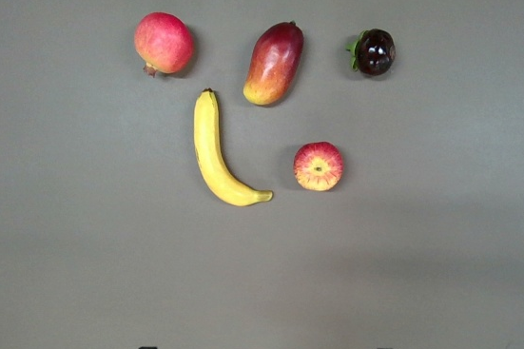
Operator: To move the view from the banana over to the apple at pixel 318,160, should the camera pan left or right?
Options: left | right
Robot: right
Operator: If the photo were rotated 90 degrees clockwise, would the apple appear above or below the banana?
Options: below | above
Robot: below
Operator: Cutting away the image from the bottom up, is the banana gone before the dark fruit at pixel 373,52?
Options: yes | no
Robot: yes
